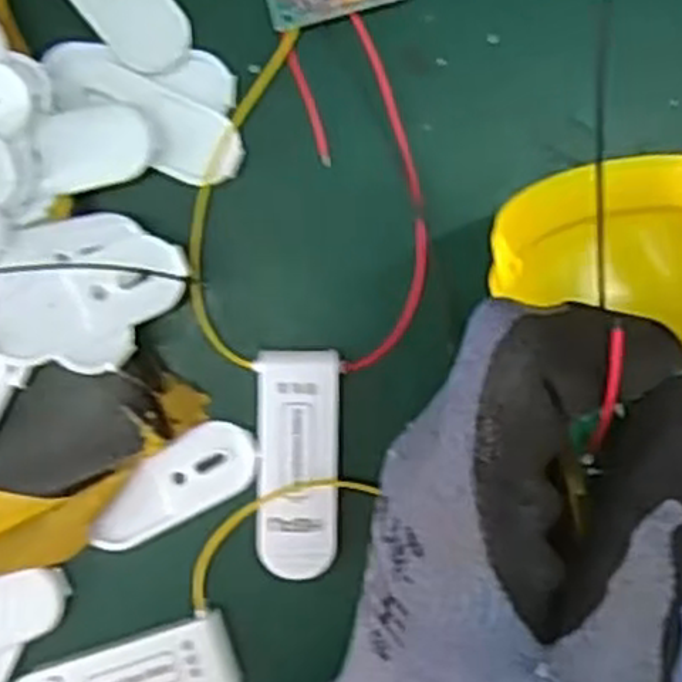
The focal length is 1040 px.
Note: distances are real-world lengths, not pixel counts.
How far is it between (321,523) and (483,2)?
142mm

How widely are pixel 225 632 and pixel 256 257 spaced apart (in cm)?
9.8

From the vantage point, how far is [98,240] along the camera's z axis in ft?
0.840

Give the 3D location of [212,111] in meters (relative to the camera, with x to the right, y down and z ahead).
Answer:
(-0.033, -0.059, 0.266)

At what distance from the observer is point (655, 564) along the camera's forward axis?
199 millimetres

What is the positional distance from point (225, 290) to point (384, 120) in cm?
6.0

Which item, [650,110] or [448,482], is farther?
[650,110]

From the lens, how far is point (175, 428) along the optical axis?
0.269 metres

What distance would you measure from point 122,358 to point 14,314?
0.089 ft

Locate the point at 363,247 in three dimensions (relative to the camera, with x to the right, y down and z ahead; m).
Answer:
(0.006, -0.024, 0.270)

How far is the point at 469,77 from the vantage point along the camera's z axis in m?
0.269

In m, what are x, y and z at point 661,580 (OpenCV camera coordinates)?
(0.062, 0.046, 0.199)

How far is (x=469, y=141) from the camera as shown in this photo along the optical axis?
0.885ft

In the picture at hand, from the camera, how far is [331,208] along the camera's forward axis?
0.886 feet

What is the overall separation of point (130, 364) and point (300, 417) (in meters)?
0.045

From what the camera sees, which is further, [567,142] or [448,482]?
[567,142]

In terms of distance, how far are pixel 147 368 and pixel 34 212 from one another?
0.047 meters

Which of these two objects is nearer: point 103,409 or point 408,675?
point 408,675

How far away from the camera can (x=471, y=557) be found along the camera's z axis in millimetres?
195

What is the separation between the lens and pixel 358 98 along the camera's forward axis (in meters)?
0.268

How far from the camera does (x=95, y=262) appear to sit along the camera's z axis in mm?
254
